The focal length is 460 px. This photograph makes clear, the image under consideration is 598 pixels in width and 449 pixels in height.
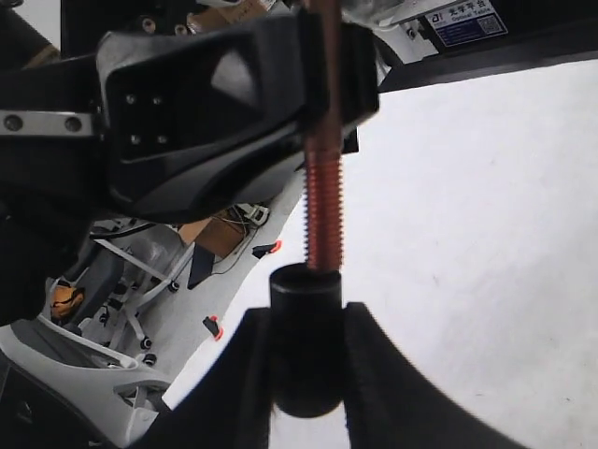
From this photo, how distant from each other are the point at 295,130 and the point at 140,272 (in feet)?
11.33

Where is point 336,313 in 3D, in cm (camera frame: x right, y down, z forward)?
(0.8, 2.5, 10.5)

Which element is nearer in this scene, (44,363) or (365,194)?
(365,194)

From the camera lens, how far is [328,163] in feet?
0.34

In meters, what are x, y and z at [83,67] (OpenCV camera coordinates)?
(-0.068, -0.043, 0.144)

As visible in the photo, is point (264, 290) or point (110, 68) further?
point (264, 290)

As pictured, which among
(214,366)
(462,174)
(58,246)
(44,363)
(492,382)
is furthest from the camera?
(44,363)

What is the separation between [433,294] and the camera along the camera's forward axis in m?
0.45

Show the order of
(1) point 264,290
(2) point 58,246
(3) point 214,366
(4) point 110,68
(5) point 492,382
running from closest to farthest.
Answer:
1. (3) point 214,366
2. (4) point 110,68
3. (2) point 58,246
4. (5) point 492,382
5. (1) point 264,290

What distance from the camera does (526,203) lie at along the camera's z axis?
0.43 meters

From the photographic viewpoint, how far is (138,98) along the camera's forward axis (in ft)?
0.41

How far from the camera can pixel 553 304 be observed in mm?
358

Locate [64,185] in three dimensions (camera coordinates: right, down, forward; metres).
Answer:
(-0.078, -0.006, 0.152)

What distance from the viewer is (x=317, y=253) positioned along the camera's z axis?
0.11 m

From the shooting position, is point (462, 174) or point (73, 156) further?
point (462, 174)

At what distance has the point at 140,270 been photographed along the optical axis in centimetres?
331.0

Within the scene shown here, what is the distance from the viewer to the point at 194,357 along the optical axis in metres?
0.71

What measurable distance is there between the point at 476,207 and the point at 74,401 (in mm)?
933

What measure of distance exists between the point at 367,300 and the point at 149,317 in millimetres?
2855

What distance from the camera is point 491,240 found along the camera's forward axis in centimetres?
43.4

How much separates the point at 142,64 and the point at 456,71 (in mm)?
611

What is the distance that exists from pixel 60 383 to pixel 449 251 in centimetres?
90.1
